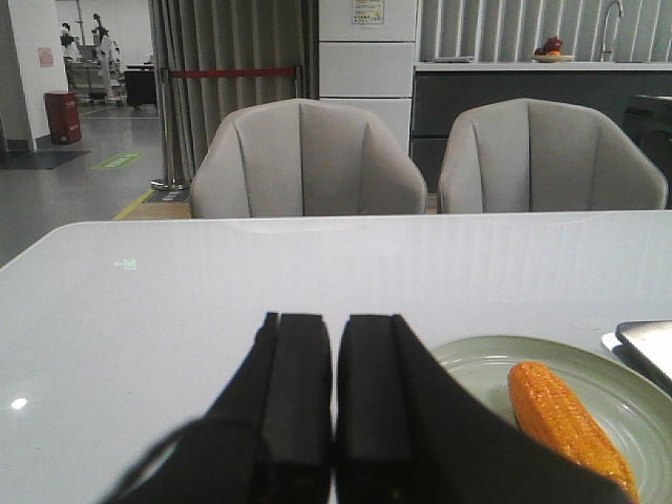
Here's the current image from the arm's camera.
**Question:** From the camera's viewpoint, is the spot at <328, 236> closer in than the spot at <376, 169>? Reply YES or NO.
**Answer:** YES

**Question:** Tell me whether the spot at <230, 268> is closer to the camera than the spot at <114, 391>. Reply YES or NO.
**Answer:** NO

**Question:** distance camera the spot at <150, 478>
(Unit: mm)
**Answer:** 64 mm

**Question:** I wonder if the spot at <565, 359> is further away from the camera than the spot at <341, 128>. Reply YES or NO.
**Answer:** NO

